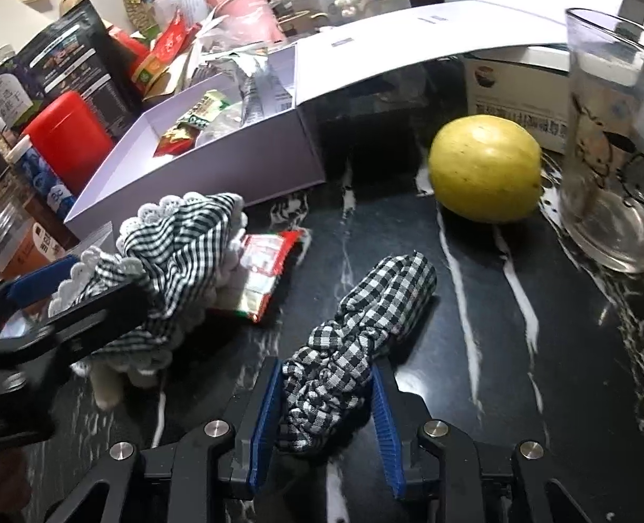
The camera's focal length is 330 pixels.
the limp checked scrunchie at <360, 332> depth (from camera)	11.5 centimetres
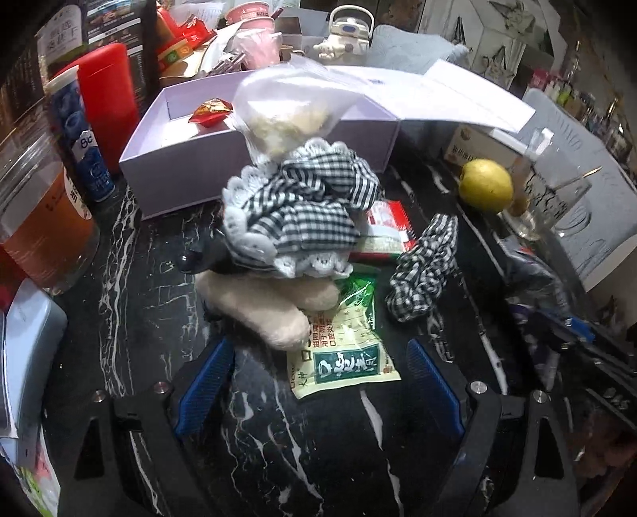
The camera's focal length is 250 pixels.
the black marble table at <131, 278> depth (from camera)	13.3 centimetres
